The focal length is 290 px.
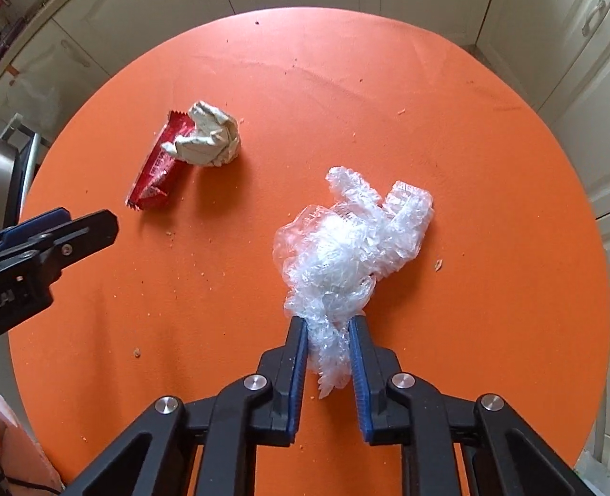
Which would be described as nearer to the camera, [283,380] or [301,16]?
[283,380]

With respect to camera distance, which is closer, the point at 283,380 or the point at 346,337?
the point at 283,380

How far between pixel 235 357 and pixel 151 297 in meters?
0.066

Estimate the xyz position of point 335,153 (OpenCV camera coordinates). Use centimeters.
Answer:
(1.6, -5.2, 15.5)

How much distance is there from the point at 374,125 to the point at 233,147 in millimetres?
81

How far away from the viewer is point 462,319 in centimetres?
12.6

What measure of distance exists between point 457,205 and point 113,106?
29.5cm

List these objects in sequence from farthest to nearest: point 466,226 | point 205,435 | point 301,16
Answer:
point 301,16 > point 466,226 > point 205,435

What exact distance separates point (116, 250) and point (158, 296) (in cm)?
5.2

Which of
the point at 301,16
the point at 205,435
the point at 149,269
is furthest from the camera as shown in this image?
the point at 301,16

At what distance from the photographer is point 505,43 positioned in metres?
0.642

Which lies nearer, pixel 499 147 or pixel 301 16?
pixel 499 147

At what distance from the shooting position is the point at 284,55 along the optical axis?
0.178 m

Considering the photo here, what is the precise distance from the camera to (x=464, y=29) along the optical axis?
2.397 feet

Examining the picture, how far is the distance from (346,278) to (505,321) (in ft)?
0.289

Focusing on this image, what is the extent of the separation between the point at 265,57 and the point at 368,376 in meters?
0.209

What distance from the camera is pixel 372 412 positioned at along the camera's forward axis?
6.9 centimetres

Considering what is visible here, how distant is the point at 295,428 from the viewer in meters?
0.069

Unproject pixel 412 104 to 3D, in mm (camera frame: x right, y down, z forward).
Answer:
(63, -86, 152)

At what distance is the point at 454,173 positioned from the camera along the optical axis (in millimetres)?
140

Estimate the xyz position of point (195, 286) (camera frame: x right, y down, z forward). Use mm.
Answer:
(-61, 21, 156)

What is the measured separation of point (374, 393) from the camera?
0.240ft

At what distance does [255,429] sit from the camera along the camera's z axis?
0.218 feet
